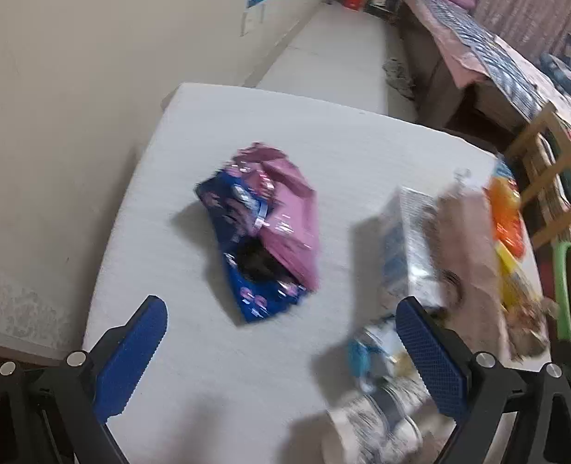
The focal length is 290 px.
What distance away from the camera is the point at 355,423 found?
0.15 meters

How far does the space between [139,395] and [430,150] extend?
1.456 feet

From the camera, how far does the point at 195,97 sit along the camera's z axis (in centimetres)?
32.8

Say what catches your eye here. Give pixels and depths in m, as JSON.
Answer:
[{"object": "squashed white printed paper cup", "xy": [360, 433], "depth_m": 0.143}, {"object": "pink-and-blue crumpled wrapper", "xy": [263, 229], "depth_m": 0.199}]

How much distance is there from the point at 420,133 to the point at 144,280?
40.6 cm

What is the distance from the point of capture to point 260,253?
216mm

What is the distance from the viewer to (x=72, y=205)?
352 millimetres

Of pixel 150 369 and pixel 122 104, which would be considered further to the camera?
pixel 122 104

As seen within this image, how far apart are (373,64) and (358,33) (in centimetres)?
49.2

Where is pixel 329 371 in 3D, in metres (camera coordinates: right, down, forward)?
(0.035, 0.112, 0.208)

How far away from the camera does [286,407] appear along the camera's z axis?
18.9 cm

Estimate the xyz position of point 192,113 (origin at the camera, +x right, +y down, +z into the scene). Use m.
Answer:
(-0.113, -0.144, 0.314)

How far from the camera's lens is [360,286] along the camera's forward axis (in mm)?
247

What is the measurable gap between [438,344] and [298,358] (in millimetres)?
153

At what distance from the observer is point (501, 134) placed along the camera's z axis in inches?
29.83

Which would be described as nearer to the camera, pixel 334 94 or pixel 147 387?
pixel 147 387

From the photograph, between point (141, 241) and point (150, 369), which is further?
point (141, 241)

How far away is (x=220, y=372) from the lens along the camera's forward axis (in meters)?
0.19
